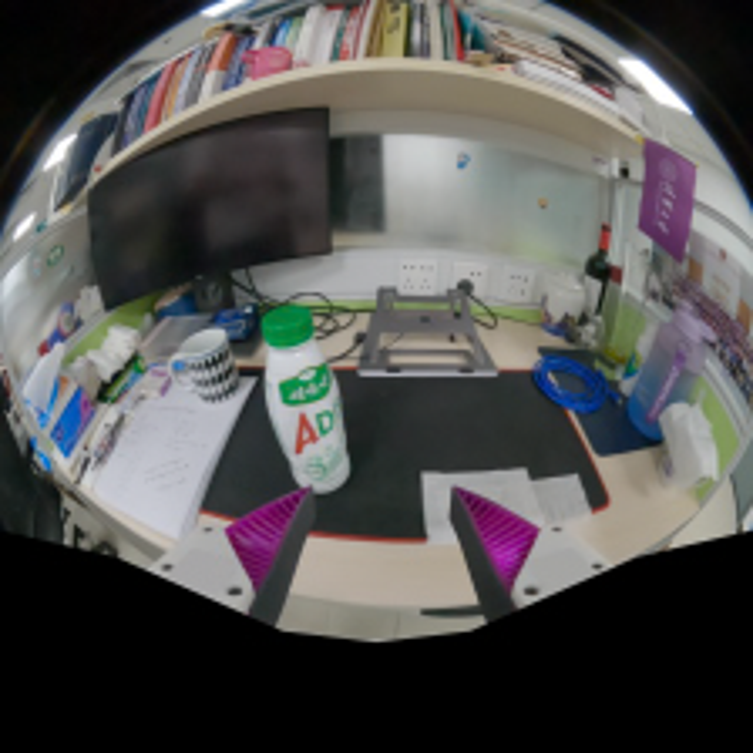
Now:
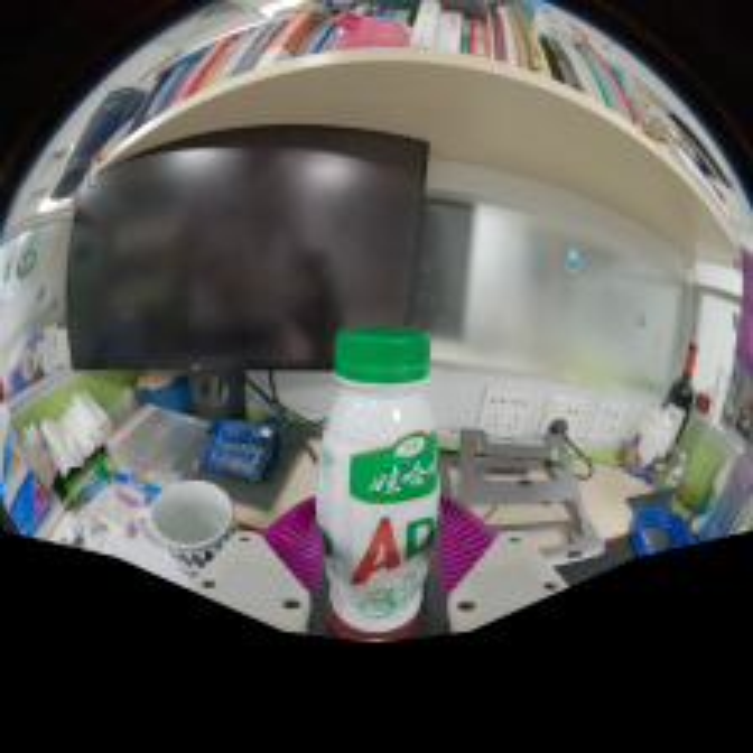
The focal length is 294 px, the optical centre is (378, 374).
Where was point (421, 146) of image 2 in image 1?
[323, 111]
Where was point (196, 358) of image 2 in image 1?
[194, 275]
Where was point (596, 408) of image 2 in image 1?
[501, 272]
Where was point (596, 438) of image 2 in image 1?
[508, 299]
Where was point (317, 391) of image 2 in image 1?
[281, 280]
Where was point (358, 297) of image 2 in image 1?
[293, 212]
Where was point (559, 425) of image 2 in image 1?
[464, 284]
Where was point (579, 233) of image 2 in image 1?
[467, 140]
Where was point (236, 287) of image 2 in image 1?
[217, 223]
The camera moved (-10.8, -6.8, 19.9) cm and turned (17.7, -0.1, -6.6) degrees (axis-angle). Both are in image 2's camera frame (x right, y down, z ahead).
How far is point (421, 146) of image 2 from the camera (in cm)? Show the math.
In image 1: (323, 111)
Lens distortion: too large to triangulate
Depth by eye ≈ 29.2 cm
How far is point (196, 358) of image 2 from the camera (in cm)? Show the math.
In image 1: (194, 275)
Lens distortion: too large to triangulate
Depth by eye ≈ 33.0 cm
